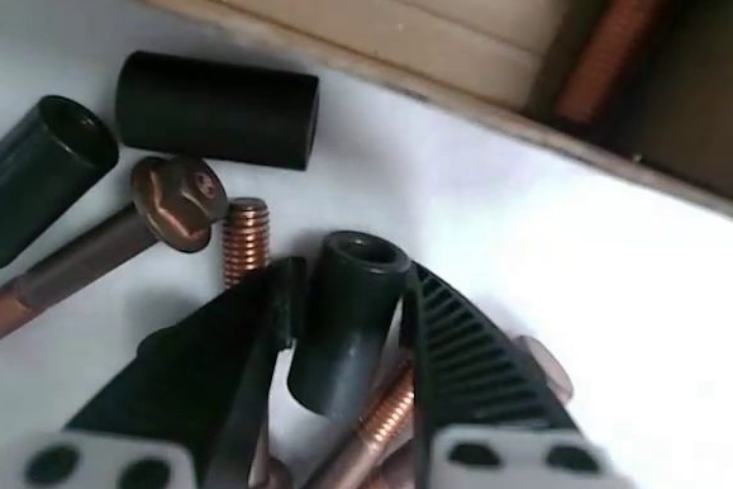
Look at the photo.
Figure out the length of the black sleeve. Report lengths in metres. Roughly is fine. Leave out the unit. 0.04
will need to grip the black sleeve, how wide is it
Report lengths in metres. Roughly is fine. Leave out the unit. 0.02
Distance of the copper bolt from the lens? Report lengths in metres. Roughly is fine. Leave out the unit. 0.12
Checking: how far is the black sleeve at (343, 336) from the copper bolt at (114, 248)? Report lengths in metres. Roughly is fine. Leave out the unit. 0.05
